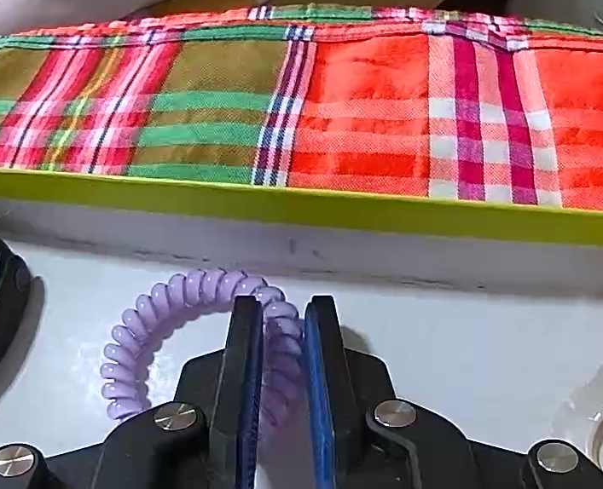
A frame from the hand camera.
So how far away from us is the surface at 582,301 in this picture in mm?
approximately 127 mm
what depth is the surface at 86,65 at
Measure in mm.
approximately 194 mm
Distance from the surface at 582,301 to the surface at 37,204 in mm?
approximately 153 mm
